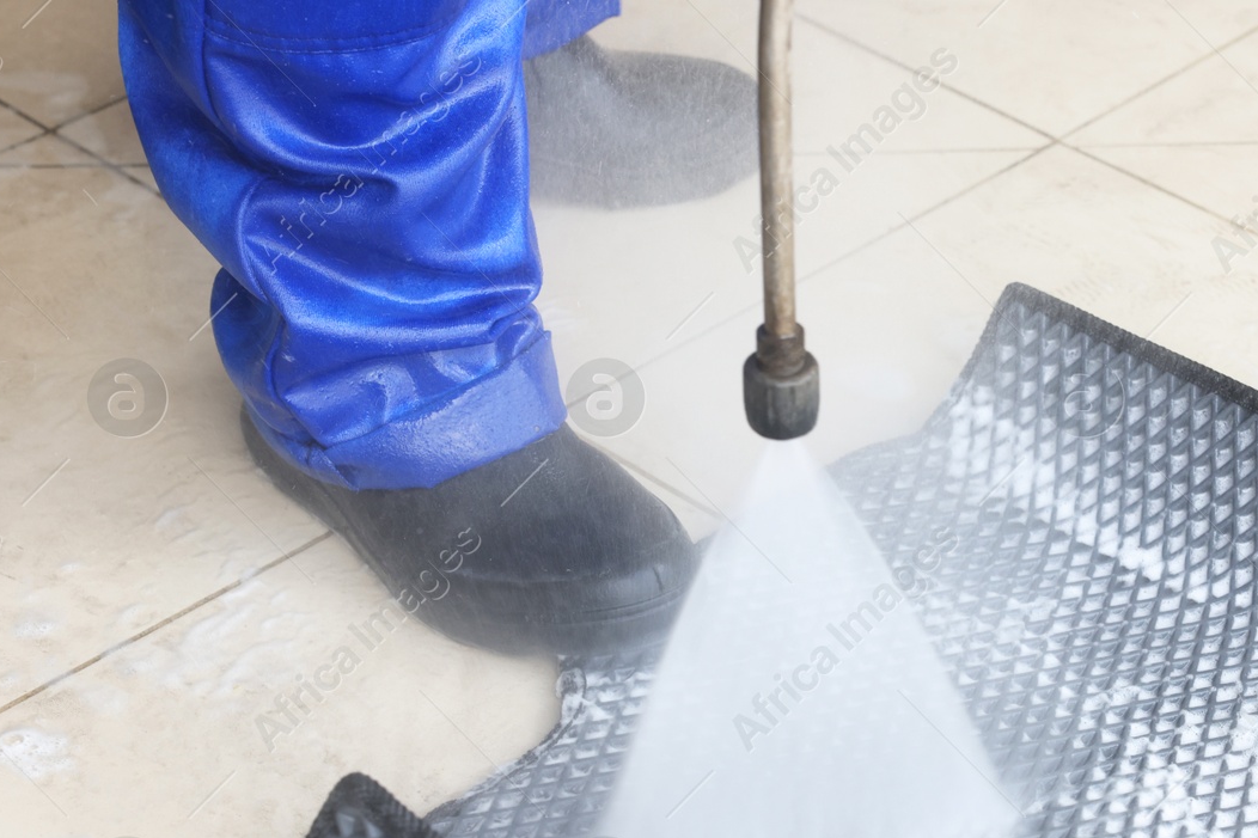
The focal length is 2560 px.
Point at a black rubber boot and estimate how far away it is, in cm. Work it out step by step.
Location: (517, 549)
Edge pixels: (249, 450), (689, 580)
Apparent size = sqrt((689 - 249)^2 + (580 - 450)^2) = 459 px
Actual size: about 25.0 cm
Depth = focal length * actual size / apparent size = 2560 * 25.0 / 459 = 139.4 cm
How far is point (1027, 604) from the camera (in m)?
1.40
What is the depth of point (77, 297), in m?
1.66
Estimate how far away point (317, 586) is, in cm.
144.6
